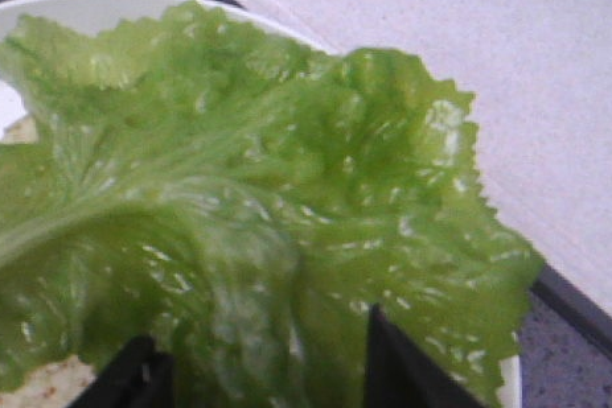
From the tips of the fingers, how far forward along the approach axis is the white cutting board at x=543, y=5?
121 mm

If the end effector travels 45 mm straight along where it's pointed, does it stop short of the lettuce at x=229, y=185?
no

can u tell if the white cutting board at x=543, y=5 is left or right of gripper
right

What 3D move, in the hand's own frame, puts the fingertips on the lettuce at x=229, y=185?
left by 8 mm / up by 27 mm / forward by 29 mm

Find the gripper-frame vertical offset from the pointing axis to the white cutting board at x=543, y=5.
up by 56 mm

